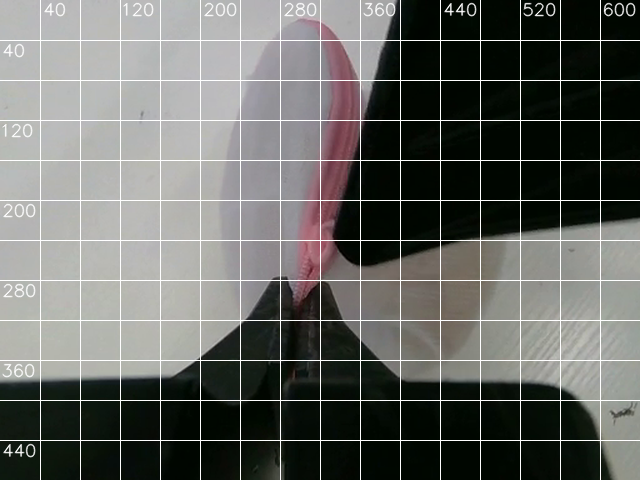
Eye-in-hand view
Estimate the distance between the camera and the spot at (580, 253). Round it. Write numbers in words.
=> twenty-eight centimetres
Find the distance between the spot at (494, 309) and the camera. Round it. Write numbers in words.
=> twenty-eight centimetres
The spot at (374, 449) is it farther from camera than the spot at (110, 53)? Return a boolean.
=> false
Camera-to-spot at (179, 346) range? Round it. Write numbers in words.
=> twenty-nine centimetres
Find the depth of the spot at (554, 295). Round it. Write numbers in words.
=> twenty-eight centimetres
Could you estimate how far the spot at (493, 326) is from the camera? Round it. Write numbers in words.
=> twenty-eight centimetres
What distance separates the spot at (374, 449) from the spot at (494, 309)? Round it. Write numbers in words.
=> twenty-seven centimetres
